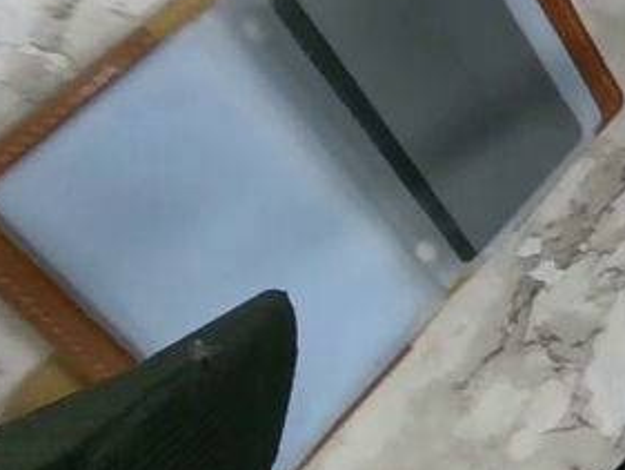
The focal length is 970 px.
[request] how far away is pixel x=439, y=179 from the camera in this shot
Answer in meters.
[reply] 0.247
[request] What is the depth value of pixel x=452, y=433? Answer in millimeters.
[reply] 272
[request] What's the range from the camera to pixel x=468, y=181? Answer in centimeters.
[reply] 25.1
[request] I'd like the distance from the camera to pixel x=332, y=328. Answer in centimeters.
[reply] 24.2
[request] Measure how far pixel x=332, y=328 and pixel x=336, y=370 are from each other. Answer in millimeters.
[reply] 11
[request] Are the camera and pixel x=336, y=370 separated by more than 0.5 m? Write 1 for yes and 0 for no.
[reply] 0
